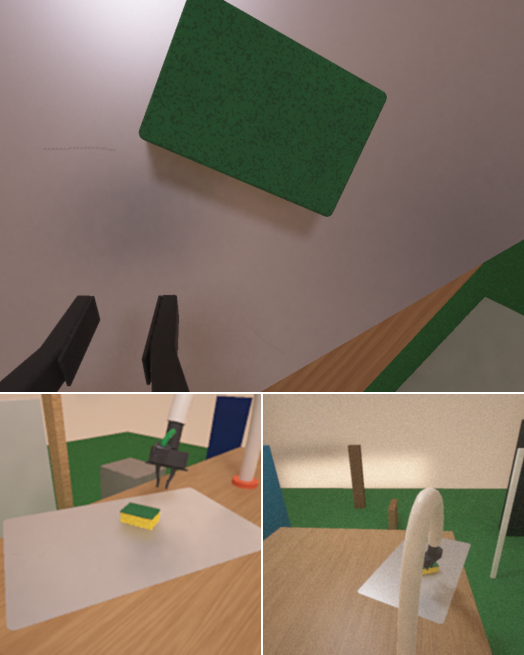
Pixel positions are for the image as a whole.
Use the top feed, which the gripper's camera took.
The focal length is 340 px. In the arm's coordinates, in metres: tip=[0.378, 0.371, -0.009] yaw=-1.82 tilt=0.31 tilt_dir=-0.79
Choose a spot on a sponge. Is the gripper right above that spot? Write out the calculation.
Sponge: pixel (260, 107)
Going straight down, the gripper lands at: (144, 243)
Offset right in the image ≈ 0.053 m
Offset up in the image ≈ 0.065 m
Image right, in the arm's axes = (cos(yaw), sin(yaw)) = (cos(-1.82), sin(-1.82)) = (-0.247, -0.969)
Image up, in the arm's axes = (-sin(yaw), cos(yaw)) = (0.969, -0.247)
Move = offset right × image right + offset up × image up = 0.053 × (-0.247, -0.969) + 0.065 × (0.969, -0.247) = (0.050, -0.067) m
Target = tip + move = (0.378, 0.371) + (0.050, -0.067) = (0.428, 0.304) m
Distance to move = √(0.050² + (-0.067)²) = 0.084 m
Lined up (within 0.02 m)? 0.084 ≥ 0.02, so no
